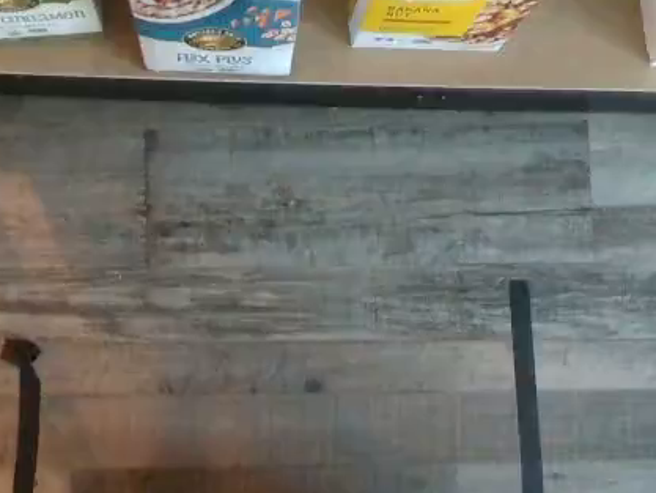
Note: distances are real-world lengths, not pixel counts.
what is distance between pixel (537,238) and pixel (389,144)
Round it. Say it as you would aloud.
Seventeen centimetres
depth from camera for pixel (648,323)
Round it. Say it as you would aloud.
Ninety-one centimetres
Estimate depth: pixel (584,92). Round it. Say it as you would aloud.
Eighty-six centimetres
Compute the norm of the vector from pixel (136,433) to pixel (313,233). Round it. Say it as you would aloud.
Twenty-five centimetres
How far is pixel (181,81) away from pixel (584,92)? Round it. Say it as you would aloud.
Thirty-six centimetres
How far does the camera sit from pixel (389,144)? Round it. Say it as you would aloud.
Ninety-one centimetres
